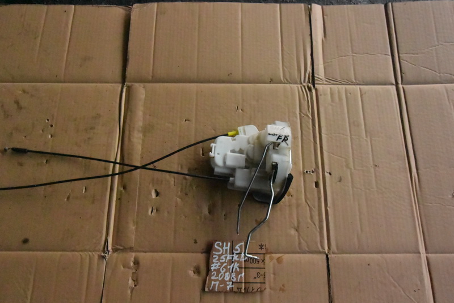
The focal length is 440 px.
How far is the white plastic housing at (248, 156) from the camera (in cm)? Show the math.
Opposite edges: (209, 158), (292, 158)
True span ≈ 16.4 cm
Span in pixels = 292 − 209 = 83 px
Distance from the camera = focal length × true span ÷ span in pixels = 440 × 16.4 ÷ 83 = 86.9 cm
